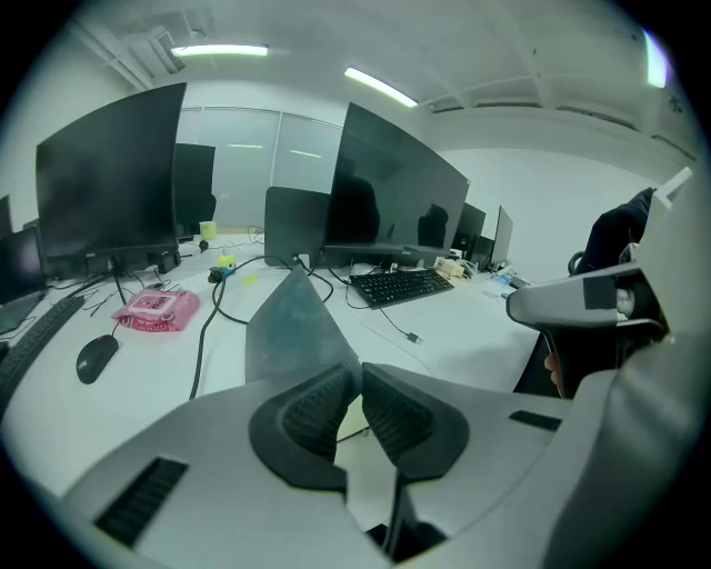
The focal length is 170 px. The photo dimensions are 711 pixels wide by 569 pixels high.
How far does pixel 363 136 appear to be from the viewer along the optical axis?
0.332 metres

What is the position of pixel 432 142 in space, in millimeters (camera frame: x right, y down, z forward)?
(1759, -3163, 3032)

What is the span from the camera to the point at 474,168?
94.32 inches

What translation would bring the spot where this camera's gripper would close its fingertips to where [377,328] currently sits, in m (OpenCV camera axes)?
(0.037, 0.046, 0.234)

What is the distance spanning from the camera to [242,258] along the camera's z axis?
58.3 centimetres

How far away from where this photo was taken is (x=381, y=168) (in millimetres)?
394

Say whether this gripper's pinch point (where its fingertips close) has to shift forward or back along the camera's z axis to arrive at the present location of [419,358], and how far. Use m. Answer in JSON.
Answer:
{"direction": "forward", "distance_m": 0.170}

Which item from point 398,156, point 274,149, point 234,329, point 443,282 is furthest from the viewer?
point 274,149

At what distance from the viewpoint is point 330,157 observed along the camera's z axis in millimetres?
2612

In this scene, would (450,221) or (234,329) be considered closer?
(234,329)

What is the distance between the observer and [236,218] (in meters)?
2.340

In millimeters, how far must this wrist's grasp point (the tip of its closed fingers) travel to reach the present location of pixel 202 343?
245

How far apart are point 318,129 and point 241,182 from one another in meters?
1.581

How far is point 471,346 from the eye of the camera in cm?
32.5

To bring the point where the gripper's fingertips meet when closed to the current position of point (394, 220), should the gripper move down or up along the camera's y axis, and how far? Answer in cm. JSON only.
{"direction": "up", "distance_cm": 23.9}

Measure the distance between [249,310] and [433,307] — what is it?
1.573ft

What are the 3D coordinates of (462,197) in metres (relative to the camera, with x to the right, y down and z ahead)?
(0.475, -0.372, 0.633)

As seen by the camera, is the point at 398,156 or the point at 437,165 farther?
the point at 437,165

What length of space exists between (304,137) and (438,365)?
11.217 feet

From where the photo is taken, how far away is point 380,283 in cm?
48.6

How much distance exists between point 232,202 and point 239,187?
27.0 centimetres

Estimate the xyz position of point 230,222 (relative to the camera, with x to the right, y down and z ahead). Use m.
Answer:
(-2.047, -0.952, 2.321)

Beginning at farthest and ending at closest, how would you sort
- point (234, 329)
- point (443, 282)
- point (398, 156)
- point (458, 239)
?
point (458, 239) → point (443, 282) → point (398, 156) → point (234, 329)

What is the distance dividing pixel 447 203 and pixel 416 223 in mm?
196

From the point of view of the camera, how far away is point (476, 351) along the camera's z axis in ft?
1.008

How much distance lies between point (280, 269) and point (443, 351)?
508mm

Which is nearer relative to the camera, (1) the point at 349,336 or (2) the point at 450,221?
(1) the point at 349,336
